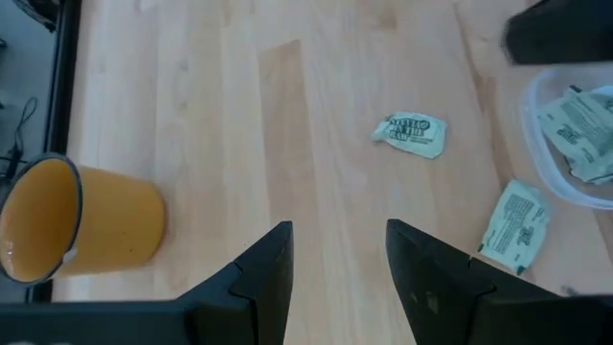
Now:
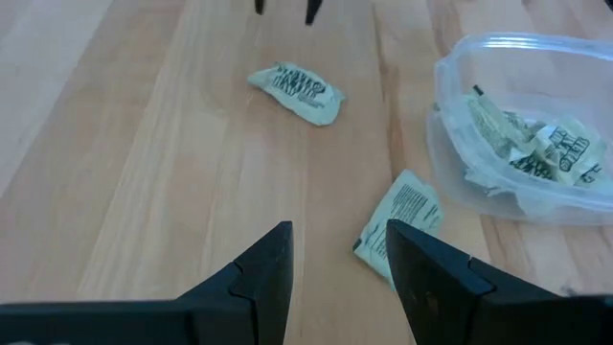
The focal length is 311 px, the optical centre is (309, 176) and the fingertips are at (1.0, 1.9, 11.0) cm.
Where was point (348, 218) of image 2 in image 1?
[469, 227]
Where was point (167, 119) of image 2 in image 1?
[329, 182]
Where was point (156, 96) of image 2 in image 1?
[317, 167]
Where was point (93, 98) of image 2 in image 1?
[284, 179]
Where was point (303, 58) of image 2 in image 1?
[405, 98]
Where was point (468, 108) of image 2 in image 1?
[564, 110]
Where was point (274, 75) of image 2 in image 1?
[388, 129]
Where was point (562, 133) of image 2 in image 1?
out of view
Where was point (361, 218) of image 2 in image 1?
[480, 225]
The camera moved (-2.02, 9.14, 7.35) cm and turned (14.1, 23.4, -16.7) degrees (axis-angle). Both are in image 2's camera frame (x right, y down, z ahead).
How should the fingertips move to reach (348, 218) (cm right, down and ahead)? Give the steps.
Match in image 1: (469, 227)
Lens distortion: small
With the camera's turn undone = (469, 227) rotated by (-14.1, -23.4, 16.7) degrees = (306, 327)
Shift in y = 327 - 218 = 109 px
Pixels from centre = 327 - 176 = 151 px
Depth = (focal length * move down - pixels from centre * move ahead) / shift = (311 * 9.14 - 151 * 7.35) / 109 = (2842.54 - 1109.85) / 109 = 1732.69 / 109 = 15.9 cm
Right of the camera = (x - centre x) * depth / focal length = (348 - 309) * 15.9 / 311 = 2.0 cm
Down from the camera = (y - centre y) * depth / focal length = (218 - 176) * 15.9 / 311 = 2.1 cm
Offset = (right, down, depth) - fingertips = (2.0, 2.1, 15.9) - (1.0, 1.9, 11.0) = (1.0, 0.2, 4.9) cm
Would the fingertips close on that exact spot? no
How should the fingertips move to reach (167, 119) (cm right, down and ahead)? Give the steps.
Match in image 1: (329, 182)
Lens distortion: small
With the camera's turn undone = (329, 182) rotated by (-14.1, -23.4, 16.7) degrees = (182, 250)
Shift in y = 250 - 119 = 131 px
Pixels from centre = 250 - 176 = 74 px
Depth = (focal length * move down - pixels from centre * move ahead) / shift = (311 * 9.14 - 74 * 7.35) / 131 = (2842.54 - 543.9) / 131 = 2298.64 / 131 = 17.5 cm
Right of the camera = (x - centre x) * depth / focal length = (167 - 309) * 17.5 / 311 = -8.0 cm
Down from the camera = (y - centre y) * depth / focal length = (119 - 176) * 17.5 / 311 = -3.2 cm
Offset = (right, down, depth) - fingertips = (-8.0, -3.2, 17.5) - (1.0, 1.9, 11.0) = (-9.0, -5.1, 6.5) cm
Would the fingertips close on that exact spot? no
